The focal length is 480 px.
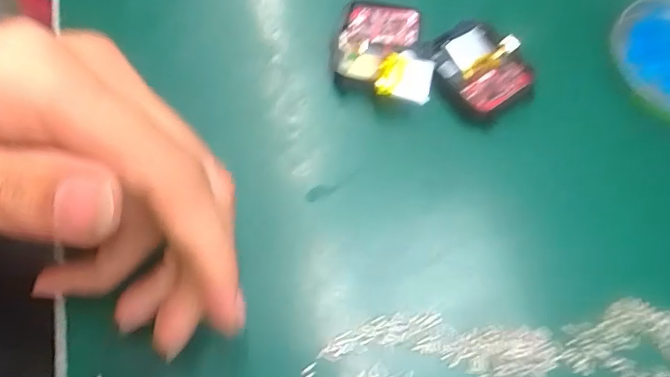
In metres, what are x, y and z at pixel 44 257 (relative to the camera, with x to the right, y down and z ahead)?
(-0.145, 0.034, 0.238)

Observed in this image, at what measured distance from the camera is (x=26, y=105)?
10.5cm

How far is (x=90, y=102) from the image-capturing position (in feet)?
0.36

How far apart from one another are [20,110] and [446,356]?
14.9 centimetres

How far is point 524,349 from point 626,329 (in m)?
0.04

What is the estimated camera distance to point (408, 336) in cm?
17.3

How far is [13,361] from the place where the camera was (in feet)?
0.75

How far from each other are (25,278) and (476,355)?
0.702 feet

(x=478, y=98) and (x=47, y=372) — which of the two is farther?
(x=47, y=372)

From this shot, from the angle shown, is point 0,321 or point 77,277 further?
point 0,321

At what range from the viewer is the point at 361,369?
6.59 inches

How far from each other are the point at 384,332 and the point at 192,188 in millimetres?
92

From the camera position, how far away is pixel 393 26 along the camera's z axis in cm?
21.3

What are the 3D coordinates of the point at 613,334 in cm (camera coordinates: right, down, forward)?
(10.3, 5.4, 17.6)

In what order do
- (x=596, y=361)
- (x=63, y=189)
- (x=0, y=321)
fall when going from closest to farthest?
(x=63, y=189) < (x=596, y=361) < (x=0, y=321)

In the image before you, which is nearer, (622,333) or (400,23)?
(622,333)

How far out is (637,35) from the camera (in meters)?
0.23

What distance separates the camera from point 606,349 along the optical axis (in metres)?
0.17

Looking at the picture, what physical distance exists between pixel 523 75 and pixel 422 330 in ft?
0.39

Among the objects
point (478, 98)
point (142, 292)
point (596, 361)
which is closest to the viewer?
point (142, 292)

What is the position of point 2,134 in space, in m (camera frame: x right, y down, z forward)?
(-0.075, -0.012, 0.108)

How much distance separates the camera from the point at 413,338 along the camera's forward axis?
0.17 metres
